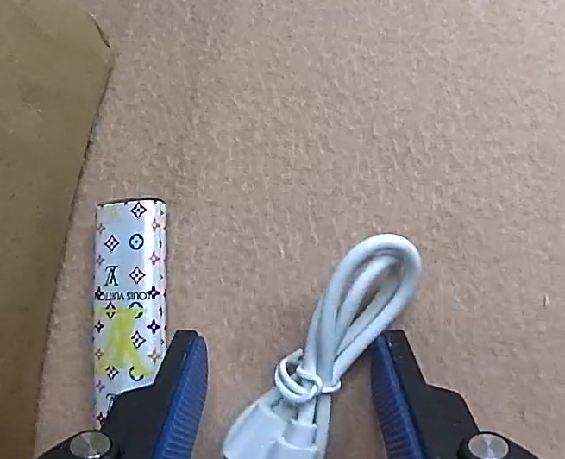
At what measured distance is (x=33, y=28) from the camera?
0.125m

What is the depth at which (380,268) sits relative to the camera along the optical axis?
0.117 meters

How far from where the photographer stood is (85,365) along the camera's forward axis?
15.2 cm

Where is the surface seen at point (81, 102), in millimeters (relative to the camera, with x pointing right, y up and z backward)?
(-62, 39, -154)

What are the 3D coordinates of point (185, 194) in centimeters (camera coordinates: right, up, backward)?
(-2.8, 1.0, -15.1)

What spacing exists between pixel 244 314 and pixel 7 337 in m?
0.068

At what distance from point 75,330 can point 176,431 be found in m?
0.079

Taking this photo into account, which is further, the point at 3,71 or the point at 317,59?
the point at 317,59

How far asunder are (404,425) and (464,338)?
4.2cm

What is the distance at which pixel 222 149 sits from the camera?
150mm

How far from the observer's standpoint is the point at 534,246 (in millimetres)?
121

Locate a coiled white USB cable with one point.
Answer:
[329, 360]

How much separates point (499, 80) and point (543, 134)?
19mm

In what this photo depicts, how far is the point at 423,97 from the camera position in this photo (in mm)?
135

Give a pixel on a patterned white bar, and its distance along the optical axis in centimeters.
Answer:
(130, 299), 13.9 centimeters

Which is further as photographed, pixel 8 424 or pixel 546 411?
pixel 8 424

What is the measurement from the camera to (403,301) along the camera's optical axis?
12.0cm

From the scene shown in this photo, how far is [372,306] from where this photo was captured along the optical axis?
12.2cm

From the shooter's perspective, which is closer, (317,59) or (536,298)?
(536,298)
